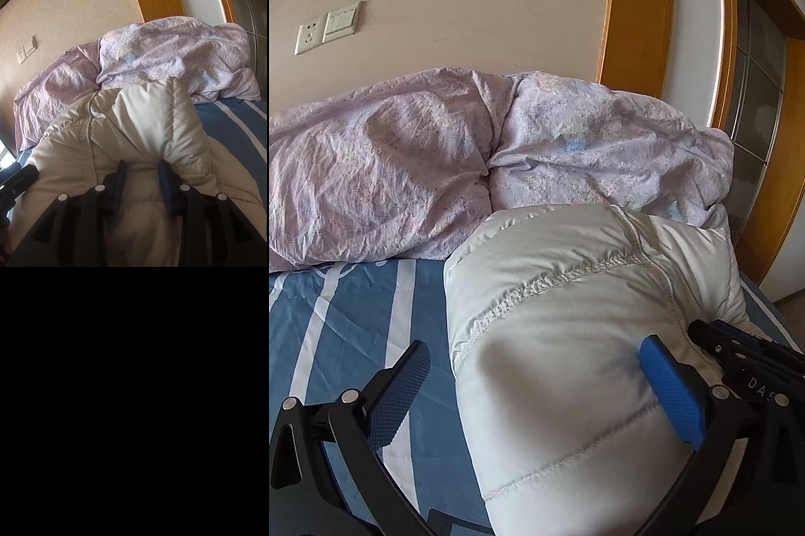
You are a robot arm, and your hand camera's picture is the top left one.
What distance separates the jacket at (x=143, y=133) from the camera (inches)?
Answer:
About 4.8 inches from the camera.
Of the point at (x=111, y=35) and the point at (x=206, y=179), which one is farther from the camera?
Answer:
The point at (x=111, y=35) is farther.
is the point at (x=71, y=146) further away than 2 inches from cam
Write 1 for yes and 0 for no.
Answer:
1
